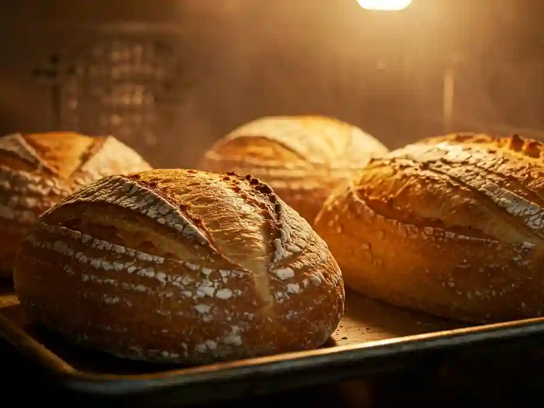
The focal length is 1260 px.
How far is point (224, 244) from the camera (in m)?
0.764
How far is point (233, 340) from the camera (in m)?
0.735
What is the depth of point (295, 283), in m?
0.764
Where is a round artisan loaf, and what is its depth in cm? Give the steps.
Position in the image: (179, 268)
Edges: (20, 257), (342, 283)
Apparent size = √((342 - 20)² + (283 - 257)²) = 323 px
Real size ≈ 19.5 cm
Distance = focal length · real size / apparent size = 1260 · 19.5 / 323 = 76.1 cm
